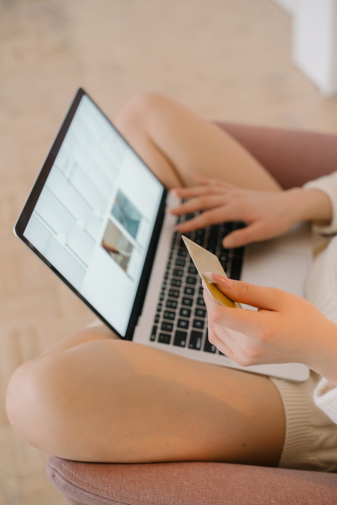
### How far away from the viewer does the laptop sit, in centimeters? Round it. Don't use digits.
Eighty-six centimetres.

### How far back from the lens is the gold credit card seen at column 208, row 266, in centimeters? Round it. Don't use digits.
Fifty-nine centimetres.

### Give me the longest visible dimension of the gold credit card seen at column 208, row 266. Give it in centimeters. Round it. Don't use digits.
Seven centimetres.

